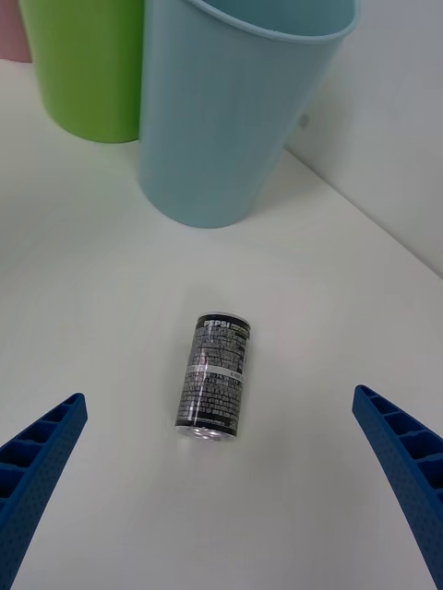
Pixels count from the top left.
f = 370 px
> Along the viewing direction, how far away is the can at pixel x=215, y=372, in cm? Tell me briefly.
I'd say 30.2cm.
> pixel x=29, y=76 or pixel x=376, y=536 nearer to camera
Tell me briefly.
I'd say pixel x=376, y=536.
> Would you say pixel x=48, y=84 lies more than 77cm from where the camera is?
No.
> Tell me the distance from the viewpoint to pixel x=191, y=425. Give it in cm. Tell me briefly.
Roughly 28.6cm.
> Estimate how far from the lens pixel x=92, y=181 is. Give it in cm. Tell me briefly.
Close to 41.6cm.
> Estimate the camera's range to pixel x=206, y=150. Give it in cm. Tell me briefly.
Close to 32.7cm.
